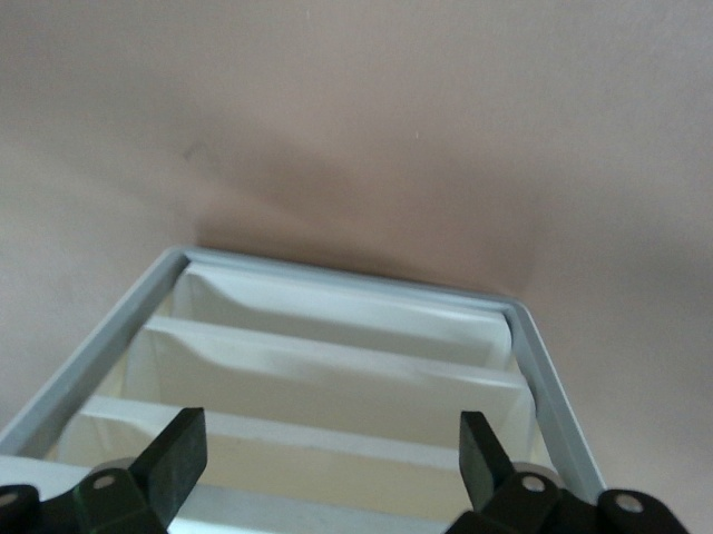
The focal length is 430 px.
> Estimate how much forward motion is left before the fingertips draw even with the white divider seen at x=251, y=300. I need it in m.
~0.178 m.
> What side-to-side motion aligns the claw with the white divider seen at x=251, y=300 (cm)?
7.6 cm left.
